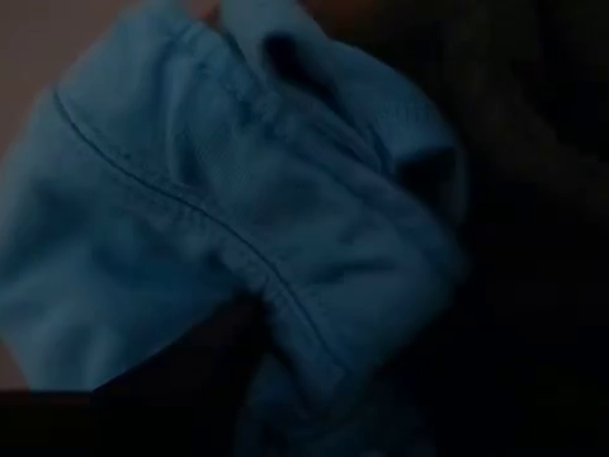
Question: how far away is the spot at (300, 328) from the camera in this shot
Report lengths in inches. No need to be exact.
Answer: 4 inches

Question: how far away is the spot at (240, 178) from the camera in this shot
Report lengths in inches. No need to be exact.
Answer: 4 inches

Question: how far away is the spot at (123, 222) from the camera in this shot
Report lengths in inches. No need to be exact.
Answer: 4 inches

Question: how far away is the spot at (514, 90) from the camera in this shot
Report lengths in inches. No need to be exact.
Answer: 5 inches

